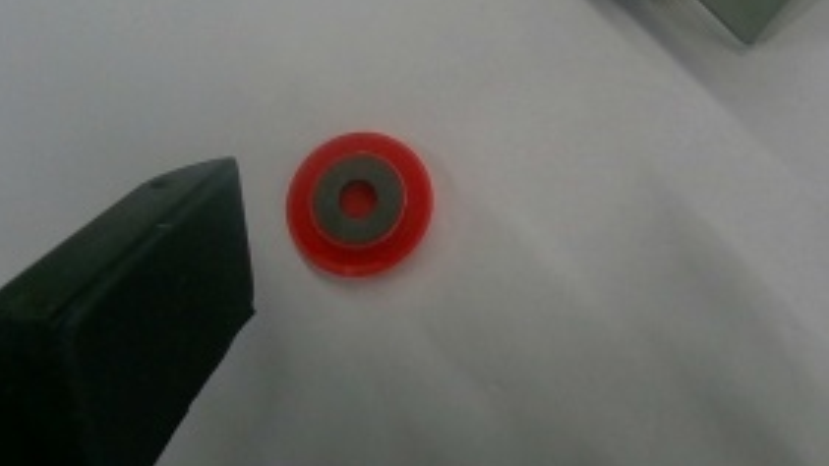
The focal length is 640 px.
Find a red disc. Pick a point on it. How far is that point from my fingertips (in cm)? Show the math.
Where the fingertips would meet: pixel (545, 190), depth ≈ 11.2 cm
Red disc: pixel (358, 193), depth ≈ 12.8 cm
Forward = object depth - fingertip depth = 12.8 - 11.2 = 1.6 cm
Right of the fingertips ≈ -3.6 cm
Down from the fingertips ≈ 0.2 cm
Straight-line distance = √(forward² + right² + down²) = √(1.6² + (-3.6)² + 0.2²) = 3.9 cm
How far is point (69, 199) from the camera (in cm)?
13.6
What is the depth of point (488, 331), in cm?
12.6
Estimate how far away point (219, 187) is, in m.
0.084
